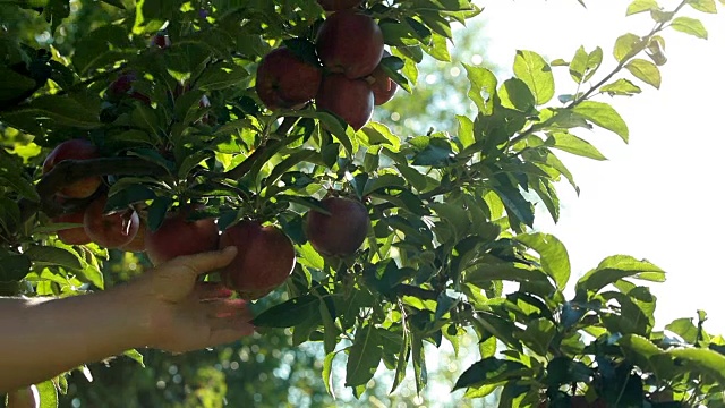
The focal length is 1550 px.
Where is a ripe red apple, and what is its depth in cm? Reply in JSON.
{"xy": [256, 258], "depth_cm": 154.4}
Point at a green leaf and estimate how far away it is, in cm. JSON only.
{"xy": [619, 272], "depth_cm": 147.2}
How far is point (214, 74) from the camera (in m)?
1.59
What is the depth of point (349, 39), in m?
1.55
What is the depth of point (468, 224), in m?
1.52
